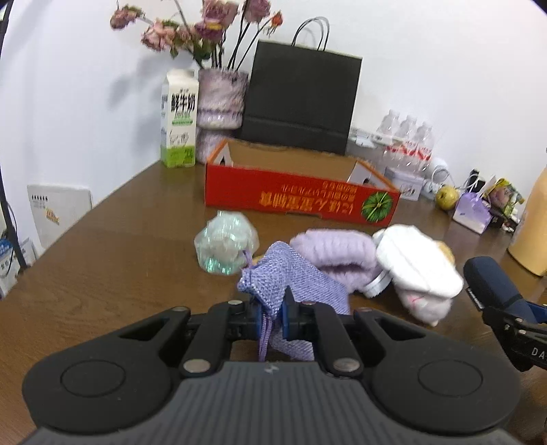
Judging by eye, the milk carton at (179, 119) is 0.511 m from the camera.
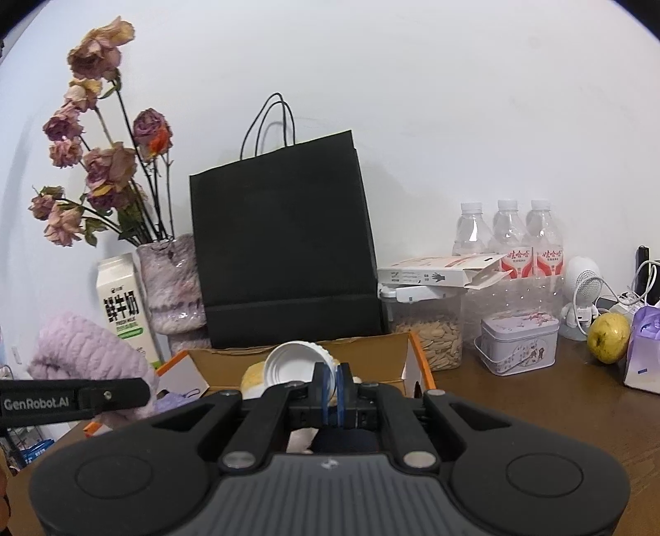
Judging by eye, the white lid at (295, 365) is 0.154 m from the camera.
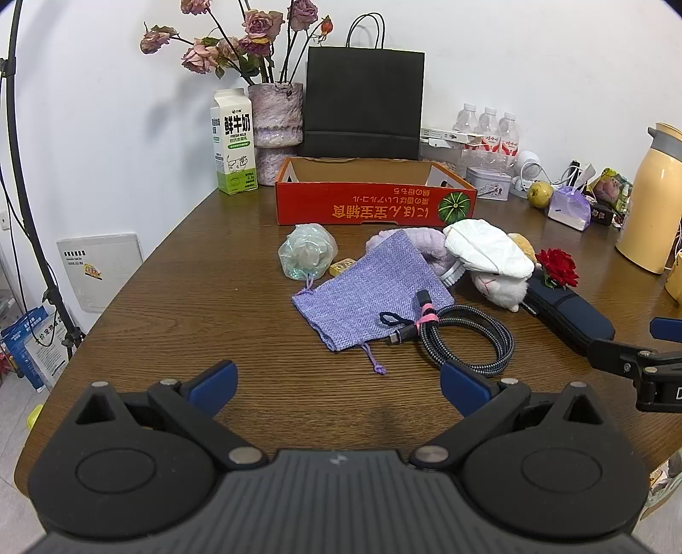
Judging by eye, the spot at pixel (351, 277) is 0.333 m from the camera.
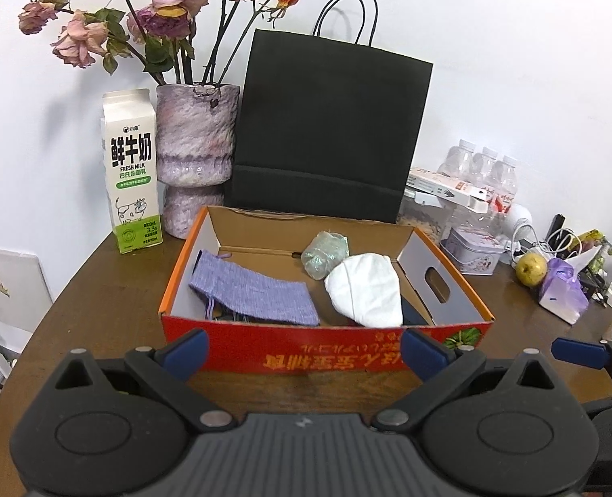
Judging by eye, the pale green crumpled bag at (324, 249) is 0.386 m from the camera.
